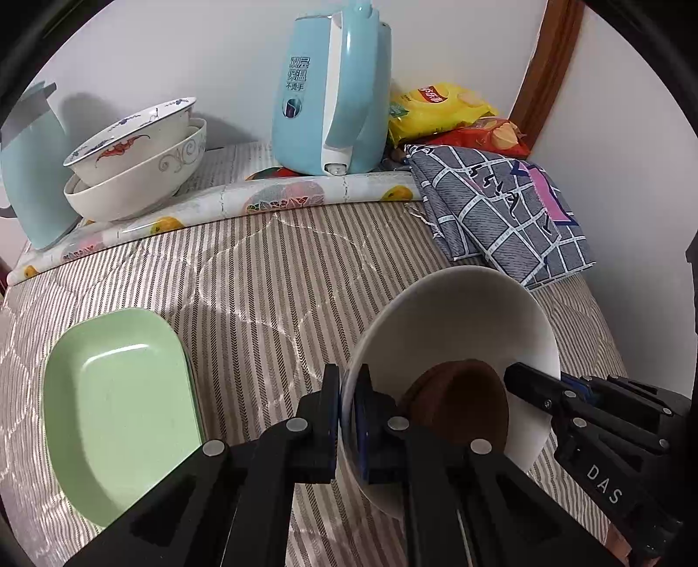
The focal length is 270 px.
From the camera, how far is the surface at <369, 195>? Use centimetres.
26.7 cm.
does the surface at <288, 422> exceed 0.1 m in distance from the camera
Nope.
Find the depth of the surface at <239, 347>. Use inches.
7.2 in.
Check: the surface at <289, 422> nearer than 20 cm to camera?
Yep.
